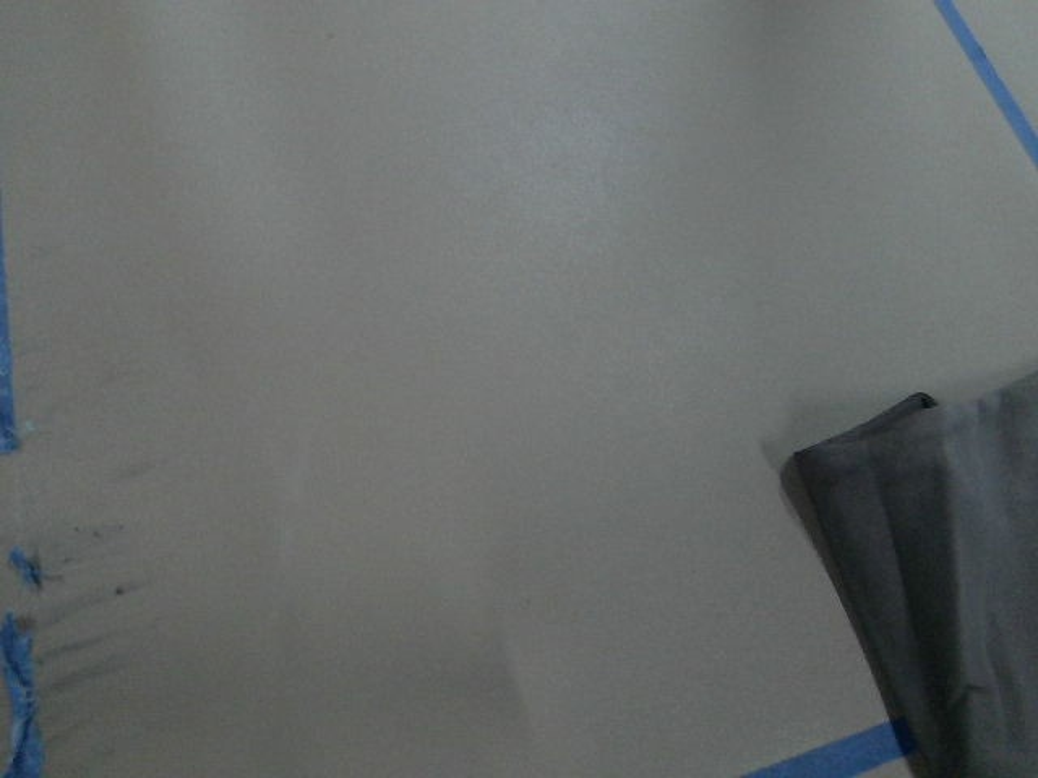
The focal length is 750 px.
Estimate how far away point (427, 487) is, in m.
0.230
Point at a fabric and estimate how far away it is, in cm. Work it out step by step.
Pixel: (925, 493)
Edge pixels: (916, 394), (916, 735)
Span in pixels = 735 - 394 = 341 px
Physical span ≈ 11.2 cm
Distance = focal length · physical span / span in pixels = 750 · 11.2 / 341 = 24.6 cm
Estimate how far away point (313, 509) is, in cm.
22.3
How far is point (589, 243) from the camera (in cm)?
27.1
